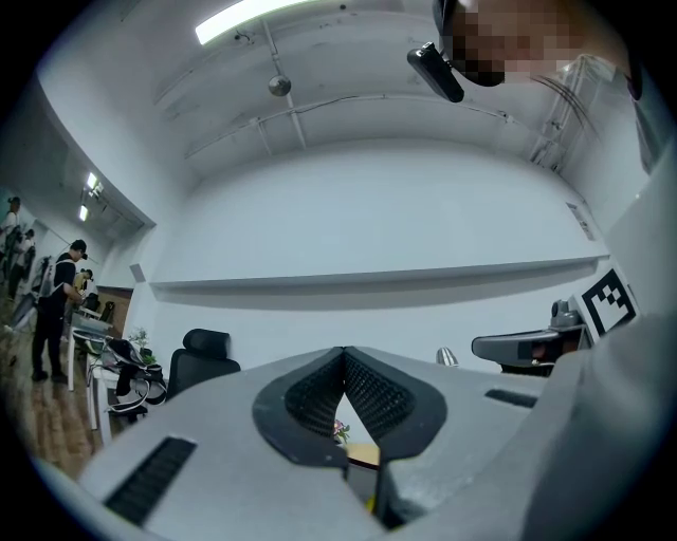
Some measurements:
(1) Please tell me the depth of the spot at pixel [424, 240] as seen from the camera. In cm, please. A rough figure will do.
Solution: 86 centimetres
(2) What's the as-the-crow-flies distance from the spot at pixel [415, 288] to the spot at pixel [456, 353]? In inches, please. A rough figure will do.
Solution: 17 inches
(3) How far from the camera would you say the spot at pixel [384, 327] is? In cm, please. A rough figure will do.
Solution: 83 centimetres
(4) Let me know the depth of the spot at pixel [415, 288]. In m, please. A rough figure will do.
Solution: 0.90 metres
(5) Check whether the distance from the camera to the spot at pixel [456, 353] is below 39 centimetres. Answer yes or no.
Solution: no
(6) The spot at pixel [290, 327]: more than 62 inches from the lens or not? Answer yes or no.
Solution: no
